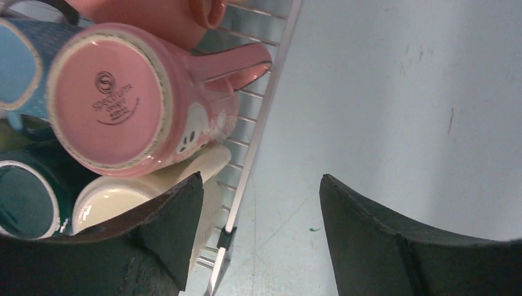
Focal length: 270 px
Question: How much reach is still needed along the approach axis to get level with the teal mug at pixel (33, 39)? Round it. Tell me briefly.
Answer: About 7 centimeters, forward only.

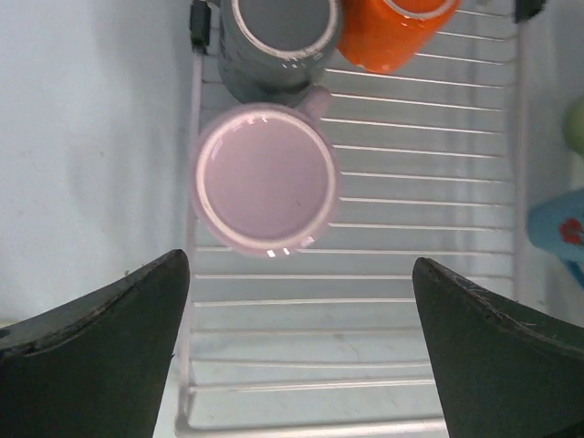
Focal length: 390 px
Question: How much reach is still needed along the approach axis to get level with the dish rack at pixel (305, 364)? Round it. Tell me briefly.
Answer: About 6 centimeters, forward only.

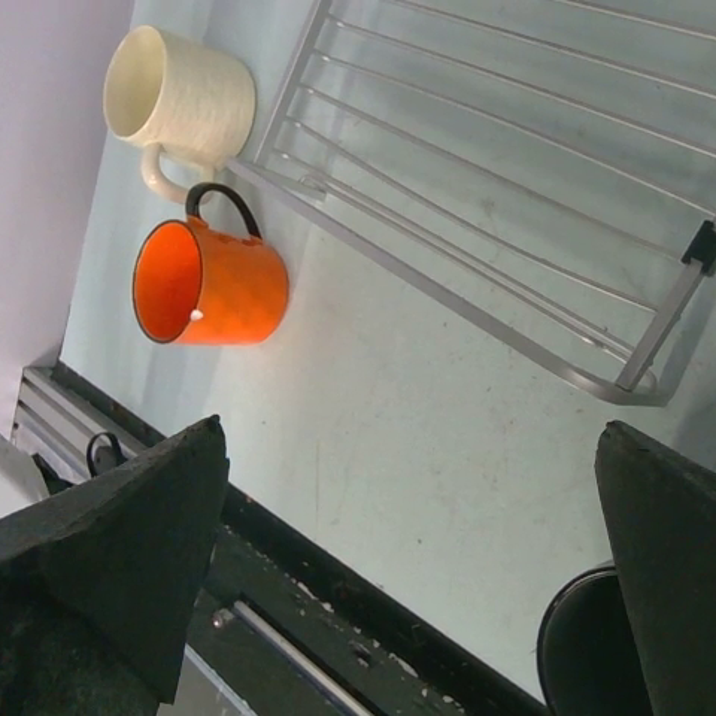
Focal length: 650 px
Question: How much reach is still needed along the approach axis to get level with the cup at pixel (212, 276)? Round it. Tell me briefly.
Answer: About 24 centimeters, forward only.

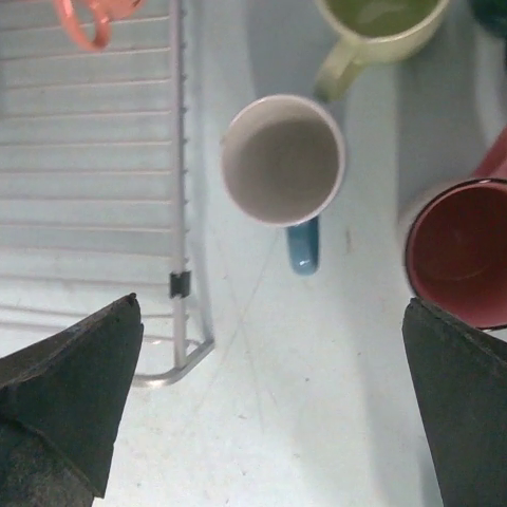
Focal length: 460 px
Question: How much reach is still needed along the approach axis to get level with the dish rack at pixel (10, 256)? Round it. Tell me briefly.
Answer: About 21 centimeters, forward only.

